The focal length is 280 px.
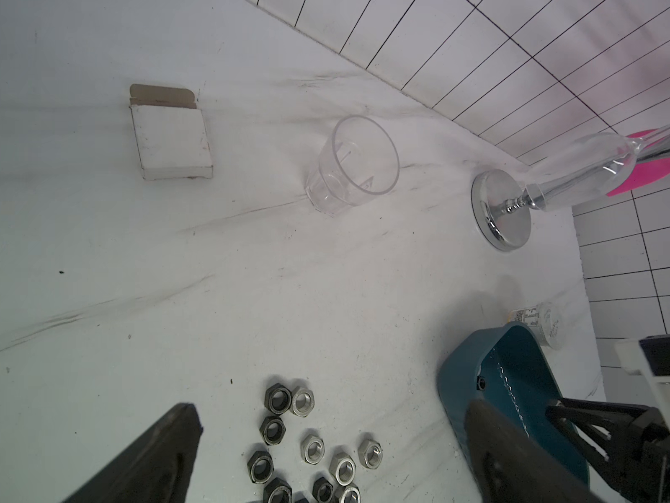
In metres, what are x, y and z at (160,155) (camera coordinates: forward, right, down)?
(0.252, -0.162, -0.083)

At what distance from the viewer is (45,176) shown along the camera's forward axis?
22.0 cm

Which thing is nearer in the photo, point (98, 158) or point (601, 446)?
point (98, 158)

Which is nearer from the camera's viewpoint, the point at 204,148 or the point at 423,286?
the point at 204,148

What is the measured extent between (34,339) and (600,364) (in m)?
0.932

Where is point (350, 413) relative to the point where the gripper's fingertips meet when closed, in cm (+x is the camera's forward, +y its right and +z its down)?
(22.2, 2.2, 11.9)

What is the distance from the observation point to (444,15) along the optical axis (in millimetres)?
400

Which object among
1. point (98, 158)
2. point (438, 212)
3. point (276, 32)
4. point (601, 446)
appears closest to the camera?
point (98, 158)

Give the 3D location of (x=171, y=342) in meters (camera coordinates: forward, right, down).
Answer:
(0.242, -0.145, 0.075)

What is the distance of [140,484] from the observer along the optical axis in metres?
0.066

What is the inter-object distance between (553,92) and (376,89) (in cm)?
31.1

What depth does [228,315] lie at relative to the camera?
10.67 inches

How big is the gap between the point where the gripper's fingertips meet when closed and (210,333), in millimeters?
200

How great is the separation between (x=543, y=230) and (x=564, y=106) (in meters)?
0.231

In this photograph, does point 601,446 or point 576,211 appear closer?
point 601,446

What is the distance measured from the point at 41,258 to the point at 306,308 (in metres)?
0.232

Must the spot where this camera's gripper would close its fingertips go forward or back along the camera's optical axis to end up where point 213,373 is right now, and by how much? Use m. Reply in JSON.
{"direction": "forward", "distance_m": 0.159}

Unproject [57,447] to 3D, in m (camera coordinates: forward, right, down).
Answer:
(0.192, -0.201, 0.132)

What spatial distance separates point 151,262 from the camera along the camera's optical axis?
24.6 centimetres

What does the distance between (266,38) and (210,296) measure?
1.044 ft

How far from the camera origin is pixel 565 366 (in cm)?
56.4

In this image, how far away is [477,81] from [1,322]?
64.7 centimetres

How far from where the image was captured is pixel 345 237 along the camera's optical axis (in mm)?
364

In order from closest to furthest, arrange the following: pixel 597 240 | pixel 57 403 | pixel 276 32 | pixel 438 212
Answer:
1. pixel 57 403
2. pixel 276 32
3. pixel 438 212
4. pixel 597 240

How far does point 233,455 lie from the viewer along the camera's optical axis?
249mm

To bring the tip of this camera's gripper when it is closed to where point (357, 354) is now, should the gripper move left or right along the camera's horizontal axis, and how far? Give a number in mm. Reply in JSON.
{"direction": "right", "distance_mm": 32}

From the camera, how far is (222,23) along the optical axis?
33.6 centimetres
